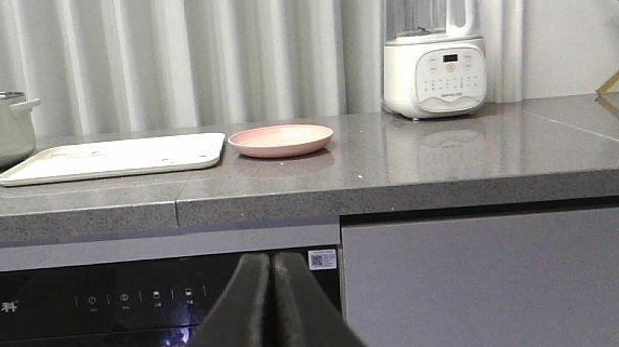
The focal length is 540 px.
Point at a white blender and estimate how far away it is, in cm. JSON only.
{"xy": [435, 70], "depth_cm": 111.8}
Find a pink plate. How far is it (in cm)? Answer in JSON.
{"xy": [268, 135], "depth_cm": 107.3}
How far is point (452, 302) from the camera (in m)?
0.786
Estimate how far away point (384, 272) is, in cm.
77.5
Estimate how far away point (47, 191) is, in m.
0.852
